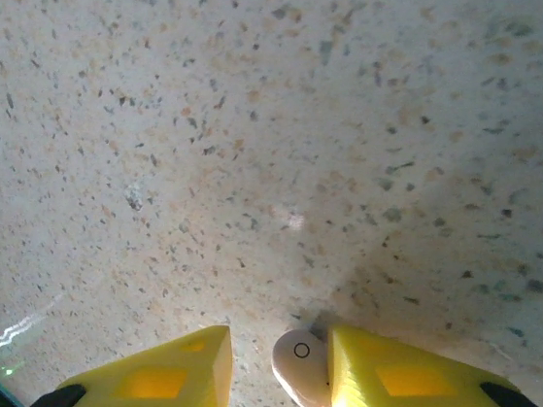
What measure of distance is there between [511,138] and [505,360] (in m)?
0.05

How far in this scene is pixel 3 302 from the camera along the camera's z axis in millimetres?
242

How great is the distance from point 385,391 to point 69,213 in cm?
13.6

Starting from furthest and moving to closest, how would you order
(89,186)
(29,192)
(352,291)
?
1. (29,192)
2. (89,186)
3. (352,291)

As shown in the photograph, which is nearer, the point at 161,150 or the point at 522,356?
the point at 522,356

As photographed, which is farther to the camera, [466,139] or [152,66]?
[152,66]

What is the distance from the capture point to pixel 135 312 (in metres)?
0.15

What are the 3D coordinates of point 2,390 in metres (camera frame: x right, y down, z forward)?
(-0.250, 0.174, 0.351)

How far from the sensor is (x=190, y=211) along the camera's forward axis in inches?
4.42

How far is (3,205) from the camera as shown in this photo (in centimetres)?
18.1

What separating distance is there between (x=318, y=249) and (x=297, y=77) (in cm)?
4.1

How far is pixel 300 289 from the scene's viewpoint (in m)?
0.10

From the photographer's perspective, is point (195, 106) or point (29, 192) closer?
point (195, 106)

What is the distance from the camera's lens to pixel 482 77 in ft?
0.20

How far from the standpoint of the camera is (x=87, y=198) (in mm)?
139

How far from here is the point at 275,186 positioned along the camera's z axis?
0.09 m

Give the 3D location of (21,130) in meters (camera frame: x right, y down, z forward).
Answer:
(-0.095, -0.028, 0.143)

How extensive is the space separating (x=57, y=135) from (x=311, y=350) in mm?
110

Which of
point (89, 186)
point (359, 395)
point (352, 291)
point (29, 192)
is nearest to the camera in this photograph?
point (359, 395)

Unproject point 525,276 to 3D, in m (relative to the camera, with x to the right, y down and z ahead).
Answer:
(0.048, 0.014, 0.071)

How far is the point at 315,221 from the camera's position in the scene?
0.298ft

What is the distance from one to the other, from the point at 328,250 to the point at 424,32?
0.166ft

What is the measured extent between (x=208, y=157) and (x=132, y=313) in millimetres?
91
